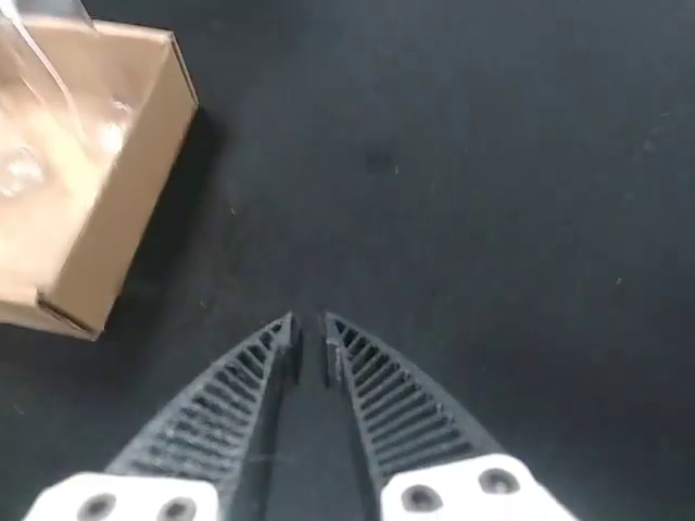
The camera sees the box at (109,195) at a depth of 22.2 centimeters.
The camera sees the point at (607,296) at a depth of 23.4 centimeters.
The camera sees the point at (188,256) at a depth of 24.8 centimeters.
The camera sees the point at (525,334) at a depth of 22.7 centimeters.
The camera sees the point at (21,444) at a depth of 21.2 centimeters.
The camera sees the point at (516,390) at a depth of 21.7 centimeters.
